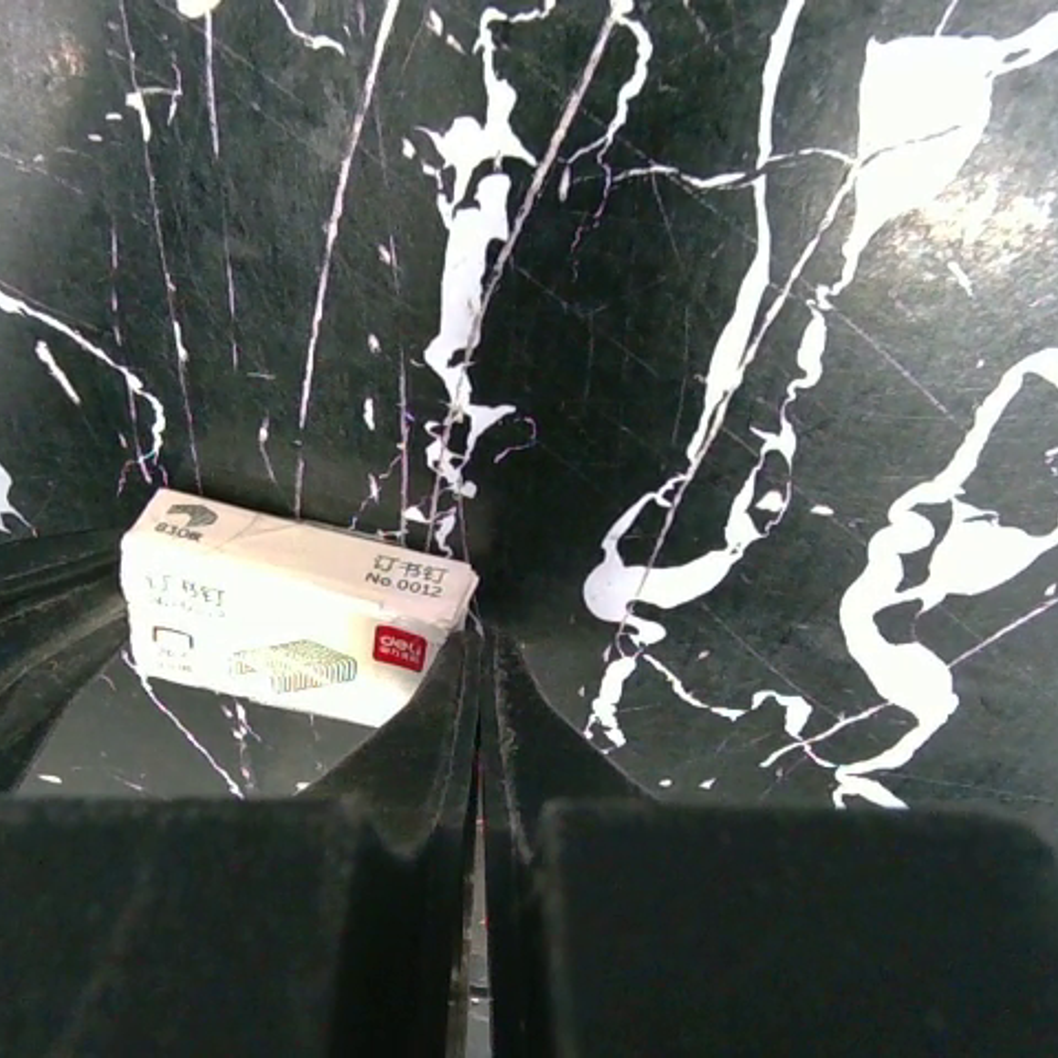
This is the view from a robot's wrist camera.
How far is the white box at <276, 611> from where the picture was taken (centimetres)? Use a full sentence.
The white box at <276, 611> is at a depth of 13.5 cm.
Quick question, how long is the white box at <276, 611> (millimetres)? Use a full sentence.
The longest visible dimension of the white box at <276, 611> is 52 mm.
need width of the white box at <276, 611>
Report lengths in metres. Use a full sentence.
To fit around the white box at <276, 611>, the fingers should spread 0.031 m.
